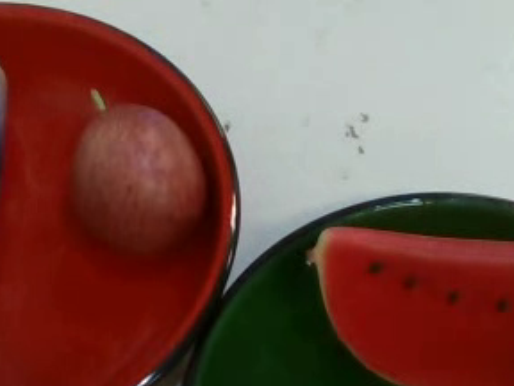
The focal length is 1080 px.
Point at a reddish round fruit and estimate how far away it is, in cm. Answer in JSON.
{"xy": [138, 192], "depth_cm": 45.8}
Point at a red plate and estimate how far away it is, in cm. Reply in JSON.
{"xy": [70, 326], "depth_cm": 48.5}
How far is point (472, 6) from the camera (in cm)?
57.3
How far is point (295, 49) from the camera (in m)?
0.56
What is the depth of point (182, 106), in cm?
50.4
